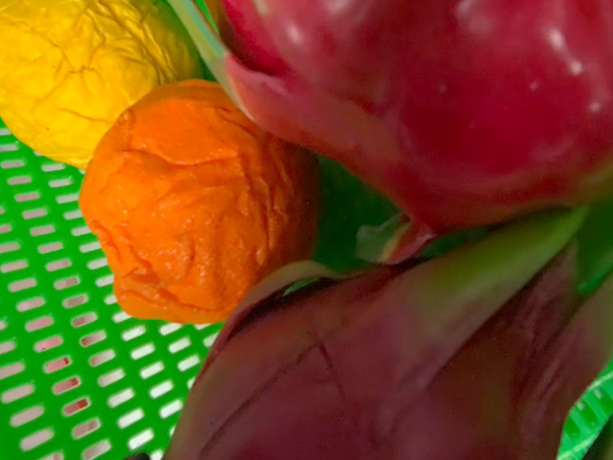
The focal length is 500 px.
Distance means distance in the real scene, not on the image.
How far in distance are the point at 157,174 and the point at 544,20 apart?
0.109m

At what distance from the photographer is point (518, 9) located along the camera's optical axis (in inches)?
2.33

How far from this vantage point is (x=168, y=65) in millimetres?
187

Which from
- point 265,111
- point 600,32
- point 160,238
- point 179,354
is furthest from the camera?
point 179,354

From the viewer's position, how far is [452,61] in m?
0.065

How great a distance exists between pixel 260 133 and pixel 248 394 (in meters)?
0.074

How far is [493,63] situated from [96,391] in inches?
6.42

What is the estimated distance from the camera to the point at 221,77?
3.98 inches

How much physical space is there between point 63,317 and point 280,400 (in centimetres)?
12.0

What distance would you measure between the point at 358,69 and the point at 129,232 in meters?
0.098

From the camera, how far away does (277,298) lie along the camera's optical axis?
113mm

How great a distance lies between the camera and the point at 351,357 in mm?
92

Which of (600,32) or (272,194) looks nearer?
(600,32)

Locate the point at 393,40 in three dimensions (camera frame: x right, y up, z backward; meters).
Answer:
(0.012, 0.024, -0.064)

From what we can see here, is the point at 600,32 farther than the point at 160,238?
No

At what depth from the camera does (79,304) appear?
0.634 feet

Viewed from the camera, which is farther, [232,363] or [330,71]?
[232,363]

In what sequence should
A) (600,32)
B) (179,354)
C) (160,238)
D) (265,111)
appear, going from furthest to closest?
1. (179,354)
2. (160,238)
3. (265,111)
4. (600,32)

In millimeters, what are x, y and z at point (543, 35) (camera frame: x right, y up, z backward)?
(31, 24, -59)

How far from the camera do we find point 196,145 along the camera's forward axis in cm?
14.4

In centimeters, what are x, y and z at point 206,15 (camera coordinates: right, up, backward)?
(-1.8, 3.8, -9.5)

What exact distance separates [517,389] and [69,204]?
18.0 cm

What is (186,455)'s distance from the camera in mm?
98
